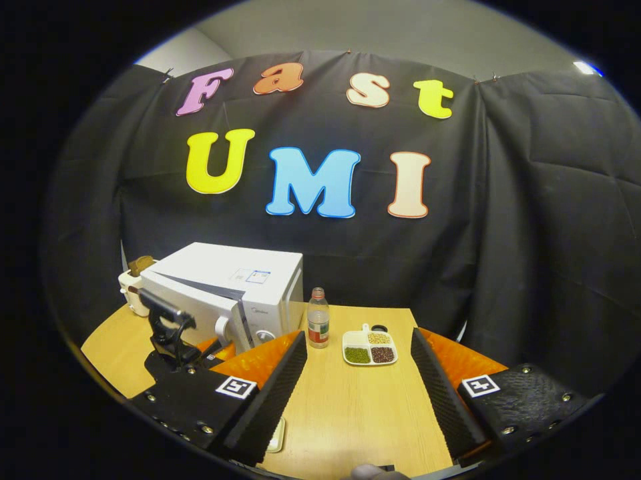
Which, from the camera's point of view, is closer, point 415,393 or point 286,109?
point 415,393

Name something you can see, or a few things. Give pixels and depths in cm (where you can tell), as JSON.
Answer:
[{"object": "divided dish", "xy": [369, 348], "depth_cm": 53.2}, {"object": "bottle", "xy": [318, 319], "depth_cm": 53.0}, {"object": "door", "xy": [187, 303]}]

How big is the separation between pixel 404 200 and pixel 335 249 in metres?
0.349

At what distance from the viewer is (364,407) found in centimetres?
33.4

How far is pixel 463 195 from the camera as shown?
71.8cm

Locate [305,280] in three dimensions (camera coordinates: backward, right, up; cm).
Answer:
(-86.8, -6.5, -18.8)

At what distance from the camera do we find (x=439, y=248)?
30.53 inches

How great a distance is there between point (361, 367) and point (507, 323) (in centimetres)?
58.6

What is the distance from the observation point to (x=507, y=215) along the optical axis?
0.558 m

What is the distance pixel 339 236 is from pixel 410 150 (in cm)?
49.2

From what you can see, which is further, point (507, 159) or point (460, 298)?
point (460, 298)

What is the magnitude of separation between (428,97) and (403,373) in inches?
47.51

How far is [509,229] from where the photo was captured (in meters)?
0.549

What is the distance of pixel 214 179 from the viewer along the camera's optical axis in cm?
79.2

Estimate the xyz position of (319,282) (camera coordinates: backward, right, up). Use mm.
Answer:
(-864, -7, -197)

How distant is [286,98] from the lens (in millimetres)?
714

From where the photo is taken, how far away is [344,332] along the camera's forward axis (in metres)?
0.631

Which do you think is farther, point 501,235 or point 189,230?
point 189,230
